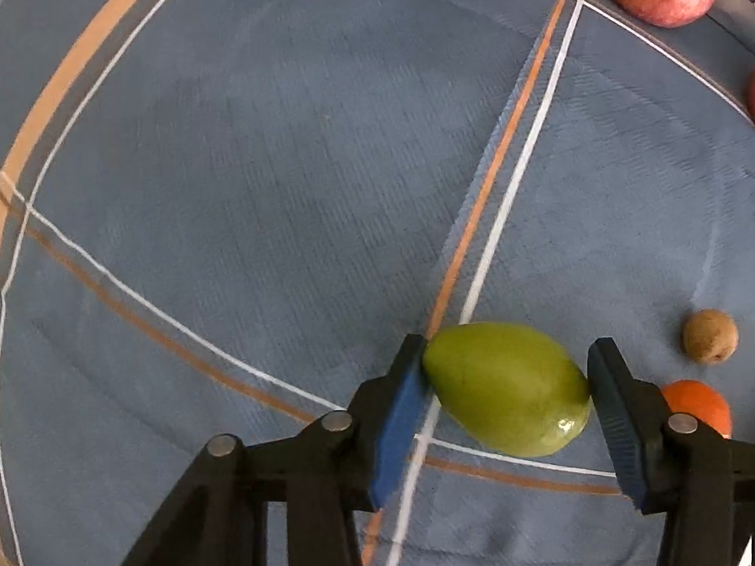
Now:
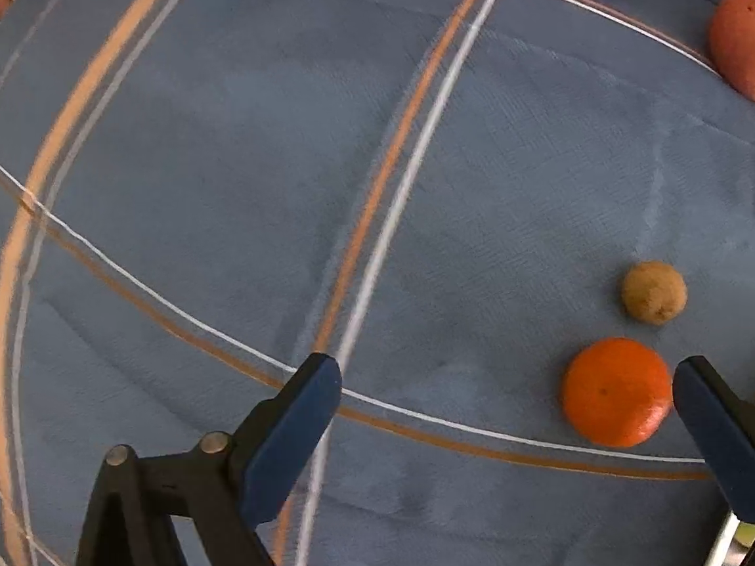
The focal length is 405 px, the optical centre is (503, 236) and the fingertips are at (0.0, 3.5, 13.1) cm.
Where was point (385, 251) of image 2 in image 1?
[478, 293]
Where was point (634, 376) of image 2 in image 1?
[705, 416]
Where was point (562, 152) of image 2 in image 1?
[641, 199]
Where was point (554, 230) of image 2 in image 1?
[633, 276]
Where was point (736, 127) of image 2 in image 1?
out of view
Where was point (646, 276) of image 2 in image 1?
[712, 325]
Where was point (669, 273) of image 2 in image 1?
[729, 322]
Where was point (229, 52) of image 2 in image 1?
[277, 35]
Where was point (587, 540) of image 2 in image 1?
[638, 553]
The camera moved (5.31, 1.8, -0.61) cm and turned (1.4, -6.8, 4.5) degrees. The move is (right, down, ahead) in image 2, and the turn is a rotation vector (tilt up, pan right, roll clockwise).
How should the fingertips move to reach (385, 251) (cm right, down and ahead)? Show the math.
In image 1: (478, 293)
Lens distortion: small
Without the rotation = (478, 293) rotated by (-1.4, 6.8, -4.5) degrees = (531, 303)
Parallax in x = 531 − 385 = 146 px
Pixels from centre = 531 − 503 = 28 px
Depth = (focal length × move right − pixels from centre × move ahead) / parallax = (405 × 5.31 − 28 × (-0.61)) / 146 = (2150.55 − (-17.08)) / 146 = 2167.63 / 146 = 14.8 cm
Right of the camera ≈ -4.5 cm
Down from the camera ≈ 0.6 cm
From the fingertips = (right, down, depth) − fingertips = (-4.5, 0.6, 14.8) − (0.0, 3.5, 13.1) = (-4.5, -2.9, 1.7) cm
If I closed now, would that point be between the fingertips? no
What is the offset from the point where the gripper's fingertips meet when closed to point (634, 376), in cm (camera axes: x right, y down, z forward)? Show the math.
In image 1: (705, 416)
Lens distortion: too large to triangulate
Depth ≈ 11.9 cm
Right of the camera ≈ 4.2 cm
Down from the camera ≈ 4.5 cm
From the fingertips = (right, down, depth) − fingertips = (4.2, 4.5, 11.9) − (0.0, 3.5, 13.1) = (4.2, 1.0, -1.2) cm
If I closed now, would that point be between the fingertips? maybe
